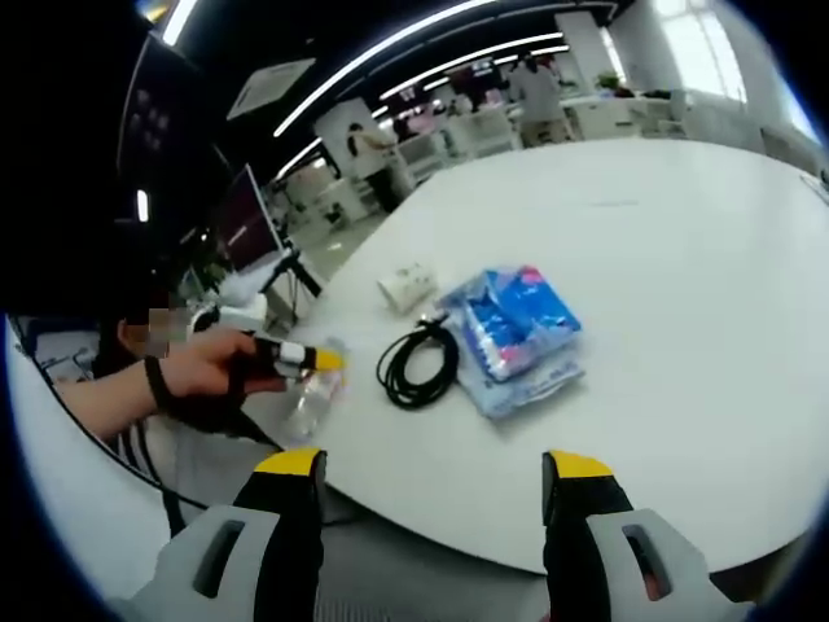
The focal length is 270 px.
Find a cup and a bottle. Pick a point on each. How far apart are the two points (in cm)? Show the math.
Cup: at (408, 285), depth ~ 41.3 cm
Bottle: at (311, 395), depth ~ 40.0 cm
Difference in the image plane ~ 23.4 cm
Depth difference = 41.3 - 40.0 = 1.3 cm
Straight-line distance = sqrt(difference in the image plane**2 + depth difference**2) = sqrt(23.4**2 + 1.3**2) = 23.4 cm
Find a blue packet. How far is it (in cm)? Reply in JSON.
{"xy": [518, 331], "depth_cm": 27.2}
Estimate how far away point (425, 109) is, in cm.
265.7
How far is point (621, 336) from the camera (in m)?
0.241
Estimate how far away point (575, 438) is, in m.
0.199
